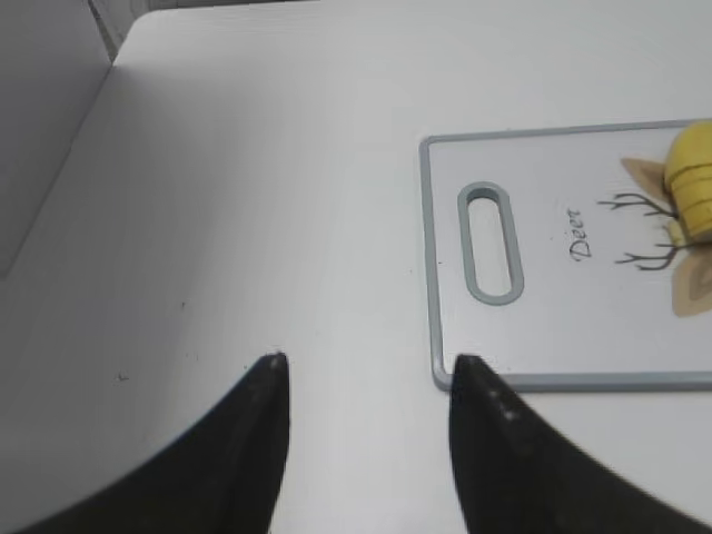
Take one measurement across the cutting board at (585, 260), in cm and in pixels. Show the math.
Real span ~ 18.9 cm
Opposite edges: (426, 269), (703, 254)
Span in the image = sqrt((703 - 426)**2 + (269 - 254)**2) = 277 px
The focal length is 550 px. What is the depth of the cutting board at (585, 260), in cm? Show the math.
Depth = focal length * real span / span in the image = 550 * 18.9 / 277 = 37.5 cm
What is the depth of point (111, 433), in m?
0.351
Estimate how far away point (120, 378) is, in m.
0.372
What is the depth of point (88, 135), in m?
0.528
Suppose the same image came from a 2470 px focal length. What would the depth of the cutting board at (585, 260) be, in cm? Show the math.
Depth = focal length * real span / span in the image = 2470 * 18.9 / 277 = 168.5 cm
